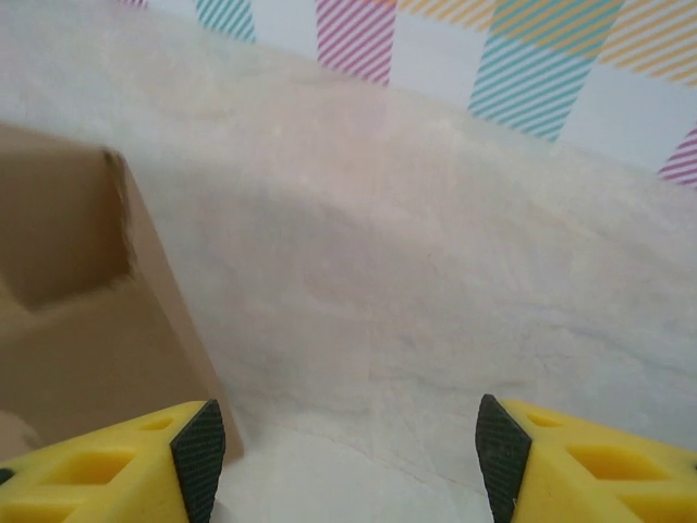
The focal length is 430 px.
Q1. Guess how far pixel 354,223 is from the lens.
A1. Approx. 33.6 cm

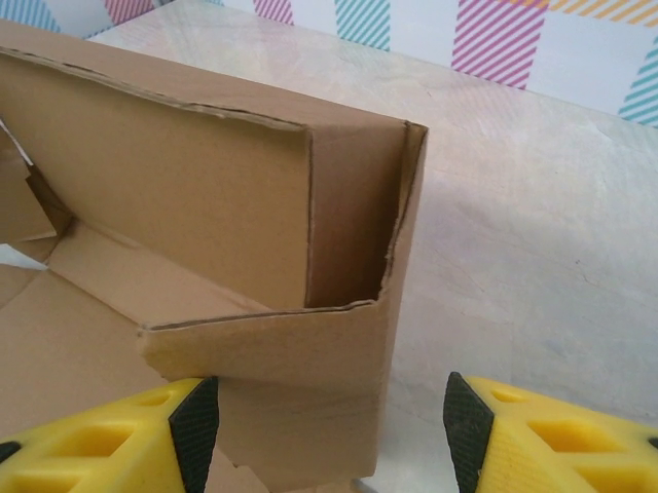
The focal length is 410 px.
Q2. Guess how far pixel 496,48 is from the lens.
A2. Approx. 40.8 cm

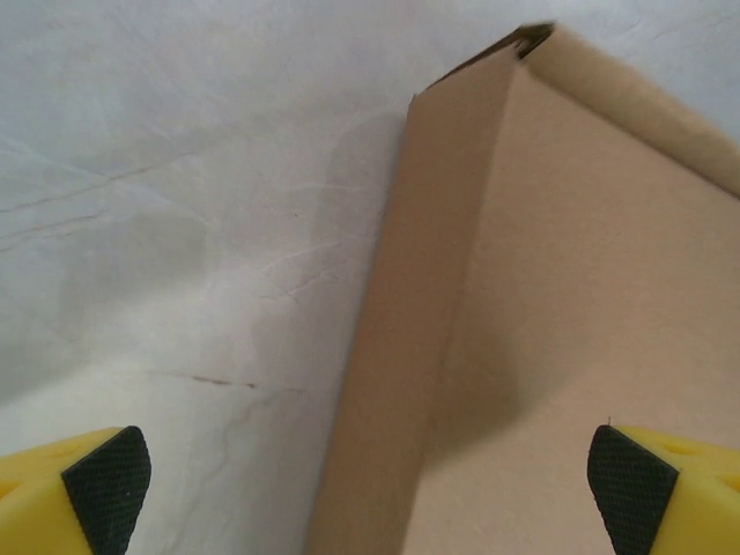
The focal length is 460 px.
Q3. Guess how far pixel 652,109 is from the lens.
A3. Approx. 11.2 cm

